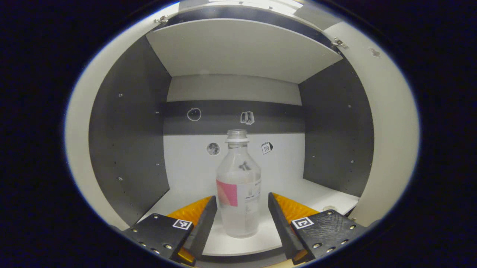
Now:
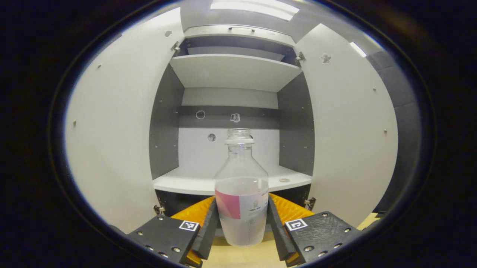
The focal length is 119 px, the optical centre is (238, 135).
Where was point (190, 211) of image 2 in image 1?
on the gripper
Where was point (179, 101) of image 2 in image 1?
[163, 95]
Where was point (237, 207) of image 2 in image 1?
moved
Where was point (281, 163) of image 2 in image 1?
[307, 175]
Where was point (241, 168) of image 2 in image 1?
moved
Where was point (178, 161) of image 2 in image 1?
[168, 183]
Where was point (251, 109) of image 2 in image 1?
[268, 104]
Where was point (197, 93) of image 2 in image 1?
[189, 83]
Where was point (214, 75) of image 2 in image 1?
[215, 53]
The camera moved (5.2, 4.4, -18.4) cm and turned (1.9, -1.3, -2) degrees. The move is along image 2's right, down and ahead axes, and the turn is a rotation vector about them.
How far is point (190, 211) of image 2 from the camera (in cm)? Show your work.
Same point in image 1: it moves with the camera, so can't triangulate
Depth by eye ≈ 9.0 cm
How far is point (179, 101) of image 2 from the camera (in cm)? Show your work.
Same point in image 1: (163, 95)
Lens distortion: too large to triangulate
Depth by eye ≈ 48.7 cm
